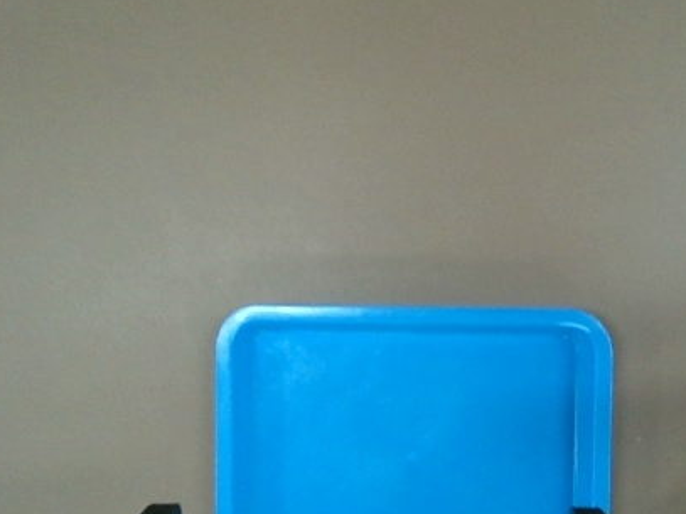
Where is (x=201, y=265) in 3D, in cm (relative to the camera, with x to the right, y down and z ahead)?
(-12.5, 0.9, 60.4)

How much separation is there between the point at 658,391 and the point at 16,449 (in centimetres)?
58.2

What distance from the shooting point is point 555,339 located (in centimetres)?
54.8

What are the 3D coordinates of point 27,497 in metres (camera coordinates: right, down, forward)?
(-0.288, 0.222, 0.619)

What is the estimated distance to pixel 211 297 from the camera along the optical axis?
601 mm

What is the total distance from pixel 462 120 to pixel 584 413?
10.83 inches

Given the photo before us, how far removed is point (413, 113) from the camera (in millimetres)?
581

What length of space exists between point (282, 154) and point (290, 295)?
0.126m

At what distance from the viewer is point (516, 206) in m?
0.562

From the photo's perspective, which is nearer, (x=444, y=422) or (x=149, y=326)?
(x=444, y=422)

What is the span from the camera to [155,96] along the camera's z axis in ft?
2.028

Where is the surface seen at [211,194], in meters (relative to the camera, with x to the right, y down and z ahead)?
(-0.116, -0.055, 0.606)

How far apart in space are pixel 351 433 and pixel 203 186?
10.15 inches

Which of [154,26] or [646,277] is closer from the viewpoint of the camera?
[646,277]

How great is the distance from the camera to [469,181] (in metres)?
0.570

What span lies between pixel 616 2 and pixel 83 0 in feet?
1.565

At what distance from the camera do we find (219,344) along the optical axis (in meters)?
0.569

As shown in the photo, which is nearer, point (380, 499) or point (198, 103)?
point (380, 499)

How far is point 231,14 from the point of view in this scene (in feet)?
2.005

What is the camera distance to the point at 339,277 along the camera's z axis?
0.583m

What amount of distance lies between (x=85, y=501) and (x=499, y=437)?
381 millimetres
